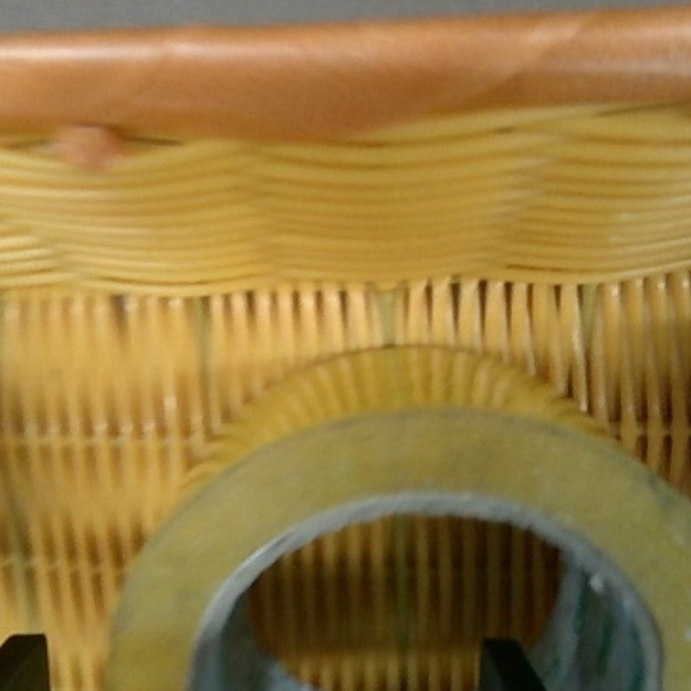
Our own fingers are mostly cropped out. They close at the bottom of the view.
The tape @ <427, 569> left of the gripper? (yes/no) Answer: No
Up-down offset from the TCP line to the tape @ <427, 569>, per the wrist camera? Answer: 21mm up
How far is the tape @ <427, 569> from where the picture was taken? Answer: Around 176mm
